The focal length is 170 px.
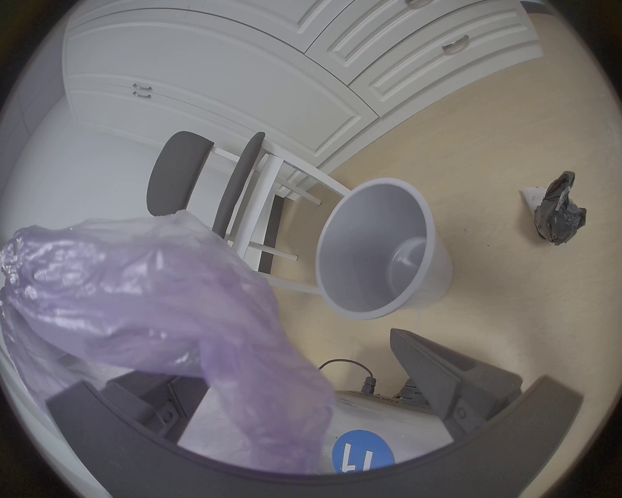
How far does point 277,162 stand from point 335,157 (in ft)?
1.654

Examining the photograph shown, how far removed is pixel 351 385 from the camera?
0.420m

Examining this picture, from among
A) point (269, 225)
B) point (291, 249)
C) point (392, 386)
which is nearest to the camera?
point (392, 386)

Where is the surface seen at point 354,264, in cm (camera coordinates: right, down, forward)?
(10.3, 3.3, 38.7)

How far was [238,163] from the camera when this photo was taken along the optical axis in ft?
1.141

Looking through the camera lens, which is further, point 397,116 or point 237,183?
point 397,116

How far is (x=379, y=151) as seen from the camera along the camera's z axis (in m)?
0.609

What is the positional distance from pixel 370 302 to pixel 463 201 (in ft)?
1.105

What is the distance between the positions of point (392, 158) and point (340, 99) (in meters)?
0.291

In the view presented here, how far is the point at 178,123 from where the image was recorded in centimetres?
56.1

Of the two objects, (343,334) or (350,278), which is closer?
(350,278)

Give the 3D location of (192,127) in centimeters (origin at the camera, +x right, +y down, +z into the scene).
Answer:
(-57.5, -59.5, 59.6)

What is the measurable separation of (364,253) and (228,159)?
66.5 centimetres

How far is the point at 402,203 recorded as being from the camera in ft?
0.865

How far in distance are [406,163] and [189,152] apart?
82.8 centimetres

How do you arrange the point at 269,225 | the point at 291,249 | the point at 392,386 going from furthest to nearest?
the point at 269,225, the point at 291,249, the point at 392,386

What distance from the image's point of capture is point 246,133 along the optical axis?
0.663m

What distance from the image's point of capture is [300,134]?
0.662 m

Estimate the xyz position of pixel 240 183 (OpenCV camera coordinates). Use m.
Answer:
(-0.159, -0.151, 0.349)

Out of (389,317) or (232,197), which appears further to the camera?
(389,317)

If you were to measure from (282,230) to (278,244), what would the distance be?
11.5cm

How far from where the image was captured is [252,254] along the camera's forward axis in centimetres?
116.8

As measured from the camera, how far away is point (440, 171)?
37.8cm
